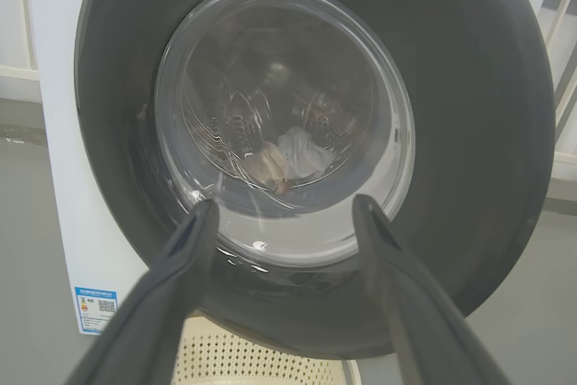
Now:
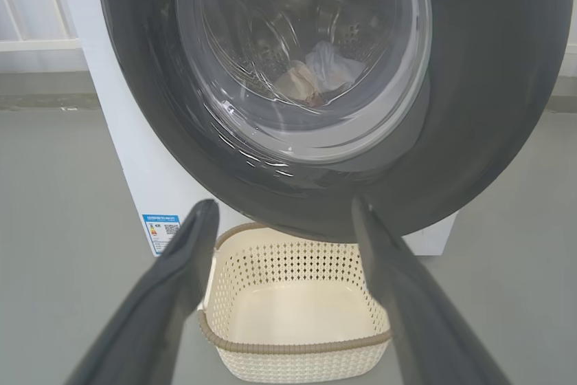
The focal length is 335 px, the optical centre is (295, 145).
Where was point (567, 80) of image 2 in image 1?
hidden
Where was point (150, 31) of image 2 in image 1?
[126, 102]
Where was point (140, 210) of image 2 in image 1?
[73, 282]
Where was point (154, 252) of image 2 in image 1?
[81, 330]
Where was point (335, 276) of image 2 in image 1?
[283, 373]
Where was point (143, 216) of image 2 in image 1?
[75, 289]
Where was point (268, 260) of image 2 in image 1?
[211, 352]
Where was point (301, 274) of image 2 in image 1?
[246, 369]
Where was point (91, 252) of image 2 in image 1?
[6, 320]
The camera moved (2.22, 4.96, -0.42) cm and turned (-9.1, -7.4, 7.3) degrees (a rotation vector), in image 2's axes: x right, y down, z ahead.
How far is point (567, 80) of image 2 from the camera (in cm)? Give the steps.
Match in image 1: hidden, so can't triangulate
Estimated depth ≈ 138.5 cm
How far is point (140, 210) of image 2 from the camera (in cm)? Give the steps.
Match in image 1: (73, 282)
Lens distortion: too large to triangulate
Estimated depth ≈ 58.1 cm
